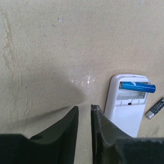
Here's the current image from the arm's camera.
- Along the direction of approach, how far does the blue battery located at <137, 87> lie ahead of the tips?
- 2.7 centimeters
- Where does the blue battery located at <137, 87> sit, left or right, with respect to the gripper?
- Right
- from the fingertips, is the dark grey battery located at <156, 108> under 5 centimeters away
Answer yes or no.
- No
